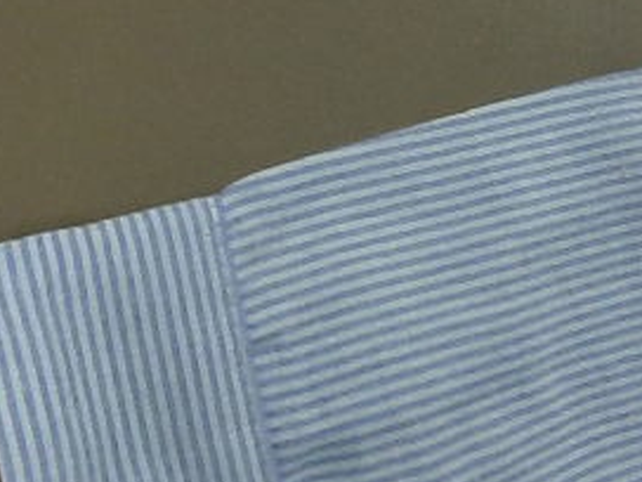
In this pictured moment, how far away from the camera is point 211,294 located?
183mm

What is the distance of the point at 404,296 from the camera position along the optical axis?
197 millimetres

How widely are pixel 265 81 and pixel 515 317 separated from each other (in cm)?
6.3

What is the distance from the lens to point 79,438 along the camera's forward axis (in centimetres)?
17.5

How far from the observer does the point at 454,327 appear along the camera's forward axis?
0.201 meters

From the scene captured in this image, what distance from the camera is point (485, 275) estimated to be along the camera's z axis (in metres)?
0.204

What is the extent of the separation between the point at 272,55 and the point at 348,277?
41mm

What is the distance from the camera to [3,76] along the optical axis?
176 millimetres

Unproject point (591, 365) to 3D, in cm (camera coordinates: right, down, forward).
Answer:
(5.0, 2.3, 21.2)

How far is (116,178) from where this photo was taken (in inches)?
7.22

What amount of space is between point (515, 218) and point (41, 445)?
94 millimetres

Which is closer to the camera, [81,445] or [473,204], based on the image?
[81,445]

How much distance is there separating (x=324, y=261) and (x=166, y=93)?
0.040 metres

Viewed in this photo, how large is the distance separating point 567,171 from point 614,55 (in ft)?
0.093

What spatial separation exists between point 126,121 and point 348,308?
0.050 metres

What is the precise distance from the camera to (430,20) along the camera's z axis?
0.675 ft

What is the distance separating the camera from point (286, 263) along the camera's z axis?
0.623 feet

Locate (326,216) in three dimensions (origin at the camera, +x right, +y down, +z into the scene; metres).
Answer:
(0.001, -0.004, 0.193)

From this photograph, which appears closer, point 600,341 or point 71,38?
point 71,38

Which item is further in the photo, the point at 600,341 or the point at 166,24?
the point at 600,341

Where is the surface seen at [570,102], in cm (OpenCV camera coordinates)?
(4.8, -2.7, 21.4)
